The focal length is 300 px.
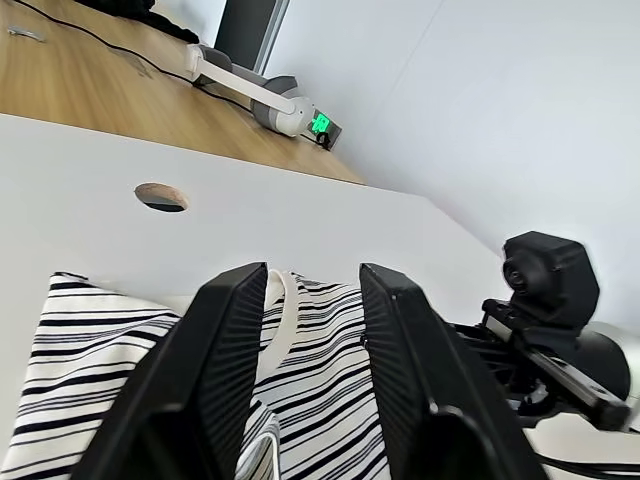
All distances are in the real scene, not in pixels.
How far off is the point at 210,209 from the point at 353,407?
23.6cm

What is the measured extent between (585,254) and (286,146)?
0.595m

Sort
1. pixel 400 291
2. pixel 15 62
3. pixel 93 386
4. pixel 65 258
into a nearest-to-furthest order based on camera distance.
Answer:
pixel 400 291 → pixel 93 386 → pixel 65 258 → pixel 15 62

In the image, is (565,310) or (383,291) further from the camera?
(565,310)

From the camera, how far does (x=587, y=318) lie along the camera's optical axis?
0.526 feet

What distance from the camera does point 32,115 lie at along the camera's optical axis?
30.9 centimetres

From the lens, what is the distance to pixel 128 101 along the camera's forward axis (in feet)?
1.461

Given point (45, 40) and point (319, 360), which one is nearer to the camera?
point (319, 360)

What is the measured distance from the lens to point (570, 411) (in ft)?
0.487

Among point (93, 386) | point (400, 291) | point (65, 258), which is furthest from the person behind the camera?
point (65, 258)

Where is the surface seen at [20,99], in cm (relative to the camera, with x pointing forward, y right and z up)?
(31.9, -32.6, 17.1)

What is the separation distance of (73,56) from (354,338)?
23.98 inches

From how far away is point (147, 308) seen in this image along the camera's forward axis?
0.179 meters

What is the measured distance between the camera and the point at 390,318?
0.067m

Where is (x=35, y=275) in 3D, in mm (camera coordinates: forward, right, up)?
(184, -175, -11)

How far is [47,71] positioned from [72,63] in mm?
71

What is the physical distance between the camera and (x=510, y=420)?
50 mm

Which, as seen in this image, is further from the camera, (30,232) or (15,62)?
(15,62)

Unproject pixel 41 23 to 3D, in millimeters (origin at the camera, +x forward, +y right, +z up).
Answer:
(512, -494, 412)

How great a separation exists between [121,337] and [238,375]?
121mm

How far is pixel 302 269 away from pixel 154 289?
0.468ft

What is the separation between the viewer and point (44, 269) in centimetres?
18.9

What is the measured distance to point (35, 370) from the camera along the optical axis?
143 mm
